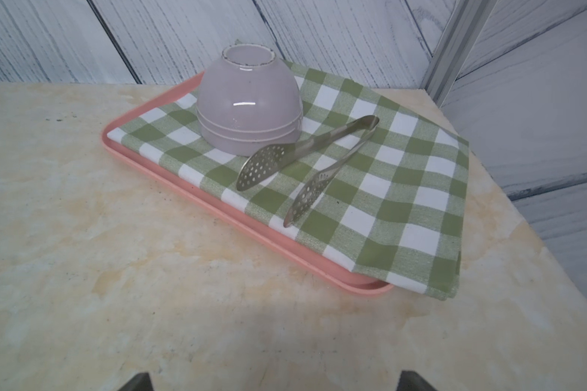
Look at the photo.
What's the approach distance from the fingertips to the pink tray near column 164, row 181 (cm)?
14.5 centimetres

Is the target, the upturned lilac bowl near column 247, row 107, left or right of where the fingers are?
left

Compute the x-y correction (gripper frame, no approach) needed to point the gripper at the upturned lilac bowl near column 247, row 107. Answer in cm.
2.7 centimetres to the left, 7.9 centimetres up

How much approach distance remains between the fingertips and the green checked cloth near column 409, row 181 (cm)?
14.8 centimetres

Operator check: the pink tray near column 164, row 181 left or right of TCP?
left

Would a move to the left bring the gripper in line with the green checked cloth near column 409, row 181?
no

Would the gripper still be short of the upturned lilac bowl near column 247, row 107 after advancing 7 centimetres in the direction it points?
yes

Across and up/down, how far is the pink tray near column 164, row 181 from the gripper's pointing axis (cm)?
9.8 centimetres to the left, 2.7 centimetres up

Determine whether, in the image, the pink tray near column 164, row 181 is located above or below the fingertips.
above

